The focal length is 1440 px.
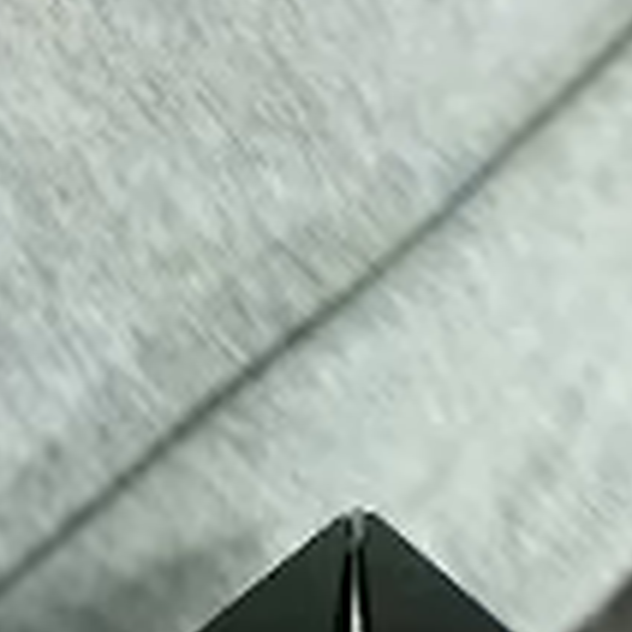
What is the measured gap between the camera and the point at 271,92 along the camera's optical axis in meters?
0.194

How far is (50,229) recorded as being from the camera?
0.176 meters

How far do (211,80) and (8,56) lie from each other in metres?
0.029

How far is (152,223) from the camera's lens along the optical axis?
0.186m

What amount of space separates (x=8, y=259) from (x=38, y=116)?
0.018 meters

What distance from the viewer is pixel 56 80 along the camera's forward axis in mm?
174

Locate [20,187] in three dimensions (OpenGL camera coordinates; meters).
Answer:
(-0.035, 0.015, -0.173)

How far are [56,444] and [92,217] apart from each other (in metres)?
0.029

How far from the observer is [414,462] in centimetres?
22.5

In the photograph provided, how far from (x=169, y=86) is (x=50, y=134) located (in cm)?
1.8

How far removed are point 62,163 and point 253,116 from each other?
2.9 cm

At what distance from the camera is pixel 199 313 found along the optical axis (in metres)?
0.193

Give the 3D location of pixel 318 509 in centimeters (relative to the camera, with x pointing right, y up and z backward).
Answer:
(0.0, -2.9, -21.3)

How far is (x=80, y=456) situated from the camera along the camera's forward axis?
0.185 m

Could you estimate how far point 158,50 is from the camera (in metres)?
0.182

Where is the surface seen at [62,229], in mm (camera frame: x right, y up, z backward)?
(-31, 11, -178)

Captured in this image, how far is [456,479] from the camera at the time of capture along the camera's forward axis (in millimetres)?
232
